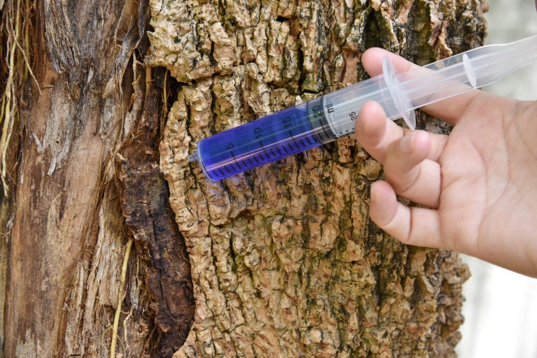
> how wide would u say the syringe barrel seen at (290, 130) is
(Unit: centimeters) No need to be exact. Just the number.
2
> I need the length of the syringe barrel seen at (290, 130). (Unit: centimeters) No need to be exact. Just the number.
10
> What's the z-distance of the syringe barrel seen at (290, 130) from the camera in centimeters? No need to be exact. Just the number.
26
